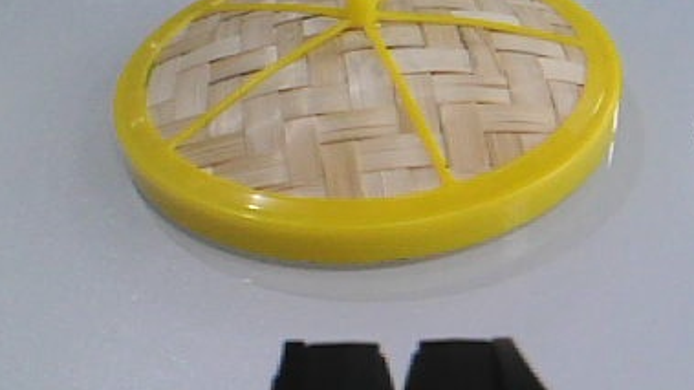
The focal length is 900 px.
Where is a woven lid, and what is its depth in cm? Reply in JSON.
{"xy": [365, 108], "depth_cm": 35.4}
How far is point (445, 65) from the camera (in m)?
0.369
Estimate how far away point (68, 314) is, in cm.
31.8
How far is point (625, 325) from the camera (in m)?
0.301
